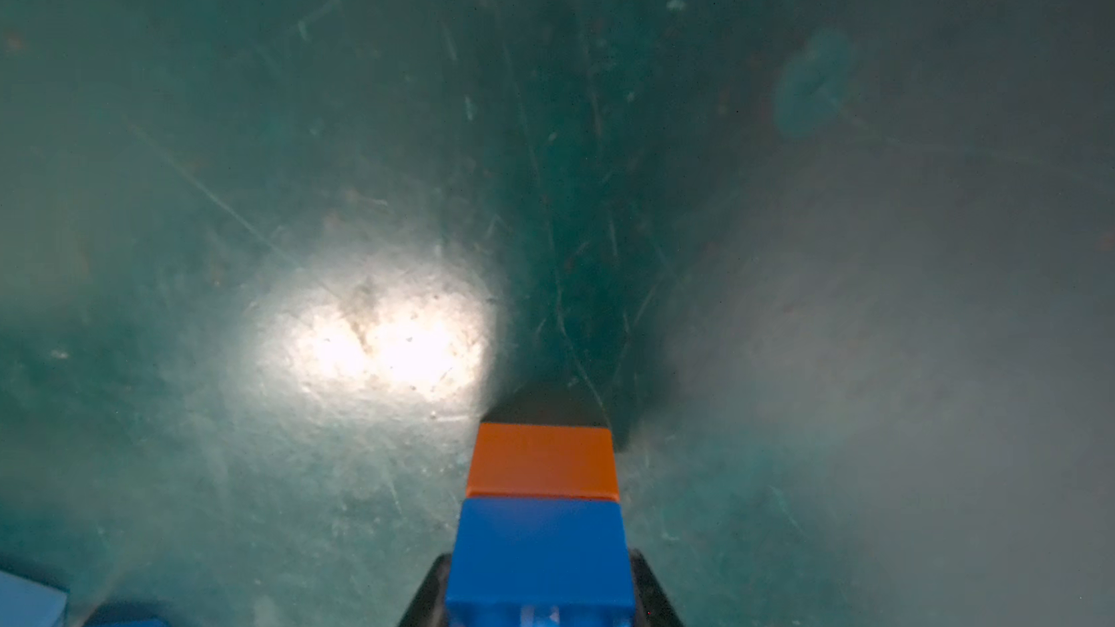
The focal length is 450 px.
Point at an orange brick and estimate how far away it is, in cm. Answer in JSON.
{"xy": [527, 459], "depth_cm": 9.8}
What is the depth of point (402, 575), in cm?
13.9
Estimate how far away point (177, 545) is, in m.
0.138
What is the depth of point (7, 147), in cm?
8.6
